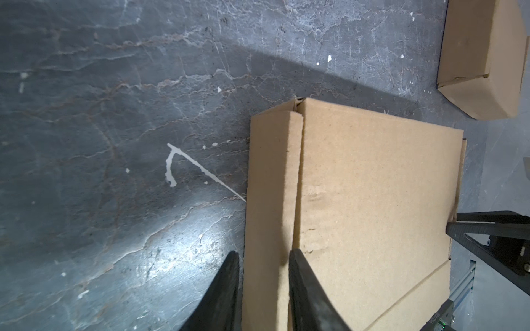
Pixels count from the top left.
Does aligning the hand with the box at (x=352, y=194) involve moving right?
yes
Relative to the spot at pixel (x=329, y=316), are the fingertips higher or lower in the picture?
higher
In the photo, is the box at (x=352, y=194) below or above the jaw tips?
above
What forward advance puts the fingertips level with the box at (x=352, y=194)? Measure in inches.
1.5 inches
